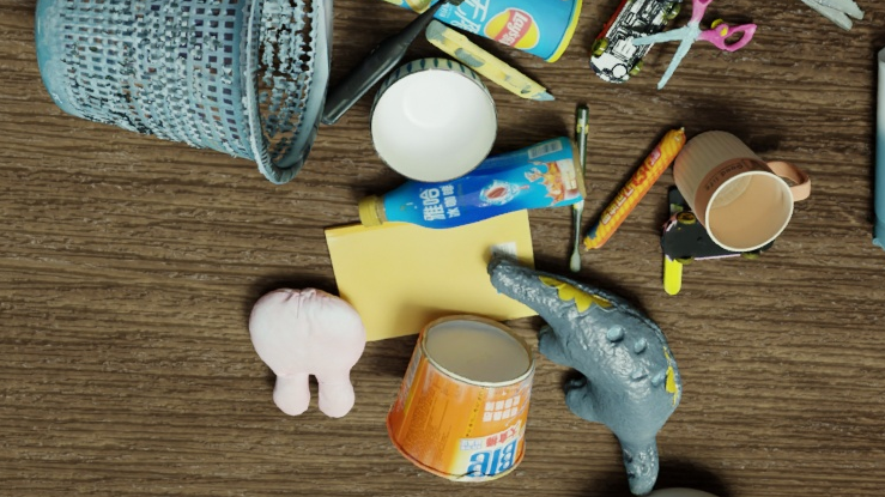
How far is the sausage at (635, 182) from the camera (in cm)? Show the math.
Edges: (684, 128), (587, 250)
Physical size parallel to the image plane ~ 15.5 cm
Apparent size = sqrt((684 - 587)**2 + (250 - 128)**2) = 156 px
Focal length ~ 1100 px
Distance from the camera = focal length * physical size / apparent size = 1100 * 15.5 / 156 = 109.3 cm
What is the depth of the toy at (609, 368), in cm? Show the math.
Edges: (501, 253), (648, 493)
Physical size parallel to the image plane ~ 30.0 cm
Apparent size = sqrt((648 - 501)**2 + (493 - 253)**2) = 281 px
Distance from the camera = focal length * physical size / apparent size = 1100 * 30.0 / 281 = 117.4 cm
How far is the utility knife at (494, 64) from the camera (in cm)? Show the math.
Edges: (427, 26), (549, 101)
Physical size parallel to the image plane ~ 13.1 cm
Apparent size = sqrt((549 - 427)**2 + (101 - 26)**2) = 143 px
Distance from the camera = focal length * physical size / apparent size = 1100 * 13.1 / 143 = 100.8 cm
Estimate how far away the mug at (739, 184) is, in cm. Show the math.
Edges: (678, 154), (782, 233)
Physical size parallel to the image plane ~ 12.4 cm
Apparent size = sqrt((782 - 678)**2 + (233 - 154)**2) = 131 px
Distance from the camera = focal length * physical size / apparent size = 1100 * 12.4 / 131 = 104.1 cm
